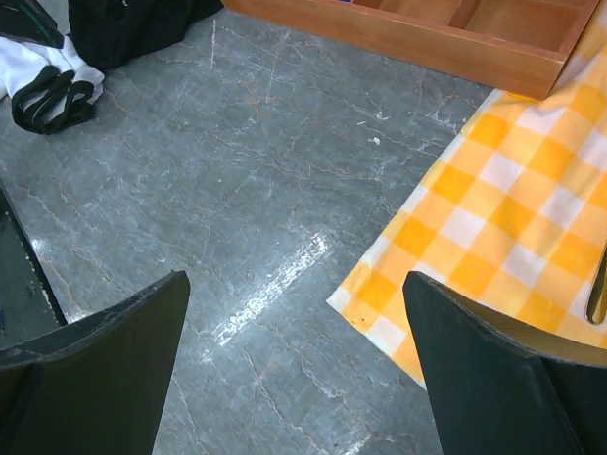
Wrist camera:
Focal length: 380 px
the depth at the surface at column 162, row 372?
12.2 cm
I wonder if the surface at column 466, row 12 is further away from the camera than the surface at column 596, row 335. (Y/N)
Y
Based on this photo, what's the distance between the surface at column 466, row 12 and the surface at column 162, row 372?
35.5 cm
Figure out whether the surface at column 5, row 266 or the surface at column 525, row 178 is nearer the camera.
the surface at column 525, row 178
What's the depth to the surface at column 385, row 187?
32.9 cm
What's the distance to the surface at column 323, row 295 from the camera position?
32.0 cm
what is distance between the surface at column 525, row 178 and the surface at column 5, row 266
54.0 cm
